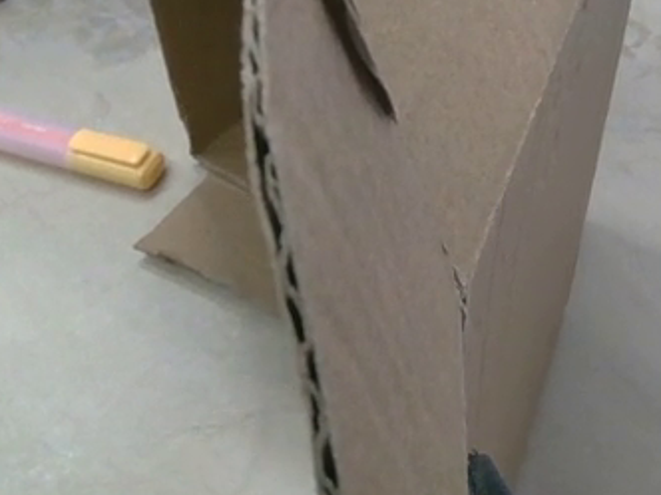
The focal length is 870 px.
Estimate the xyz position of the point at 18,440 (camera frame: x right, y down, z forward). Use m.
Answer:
(-0.128, 0.081, 0.380)

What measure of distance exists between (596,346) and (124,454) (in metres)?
0.210

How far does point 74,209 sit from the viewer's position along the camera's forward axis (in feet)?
1.502

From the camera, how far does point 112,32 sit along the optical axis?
1.779ft

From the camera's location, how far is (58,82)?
51.8 cm

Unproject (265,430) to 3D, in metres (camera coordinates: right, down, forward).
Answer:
(-0.026, 0.078, 0.372)

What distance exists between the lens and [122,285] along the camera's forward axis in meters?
0.425

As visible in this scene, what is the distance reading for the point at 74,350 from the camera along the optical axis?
0.405 m

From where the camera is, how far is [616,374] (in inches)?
14.62

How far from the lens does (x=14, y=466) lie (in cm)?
37.3

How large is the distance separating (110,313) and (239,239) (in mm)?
68

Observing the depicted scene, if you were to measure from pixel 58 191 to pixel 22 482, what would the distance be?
0.518 ft

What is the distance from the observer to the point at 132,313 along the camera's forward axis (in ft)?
1.362

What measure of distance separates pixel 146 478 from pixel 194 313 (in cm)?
8.1

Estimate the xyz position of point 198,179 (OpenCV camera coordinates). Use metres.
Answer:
(-0.066, -0.034, 0.463)

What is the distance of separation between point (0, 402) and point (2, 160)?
147 mm

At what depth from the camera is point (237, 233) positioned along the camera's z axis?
436mm
